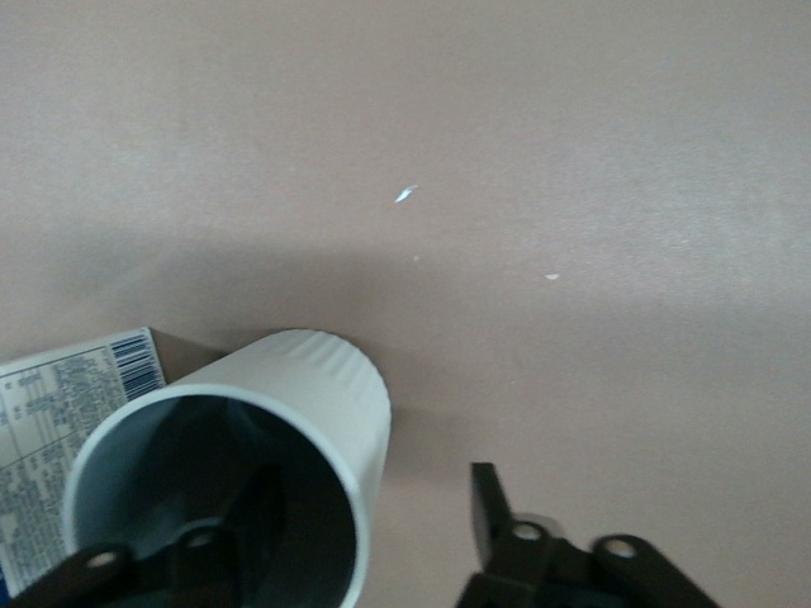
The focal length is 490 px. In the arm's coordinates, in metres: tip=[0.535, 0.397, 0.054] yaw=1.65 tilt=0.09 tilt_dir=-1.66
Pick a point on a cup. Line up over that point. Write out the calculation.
Cup: at (317, 380)
Where the gripper would land: (376, 484)
Offset right in the image ~ -0.018 m
Offset up in the image ~ 0.036 m
Image right, in the arm's axes = (cos(yaw), sin(yaw)) = (cos(1.65), sin(1.65)) = (-0.079, 0.997)
Image up, in the arm's axes = (-sin(yaw), cos(yaw)) = (-0.997, -0.079)
Move = offset right * image right + offset up * image up = -0.018 * (-0.079, 0.997) + 0.036 * (-0.997, -0.079) = (-0.034, -0.021) m
Goal = tip + move = (0.535, 0.397) + (-0.034, -0.021) = (0.501, 0.376) m
Distance to move = sqrt((-0.034)**2 + (-0.021)**2) = 0.040 m
Already lined up (within 0.02 m)? 0.040 >= 0.02, so no
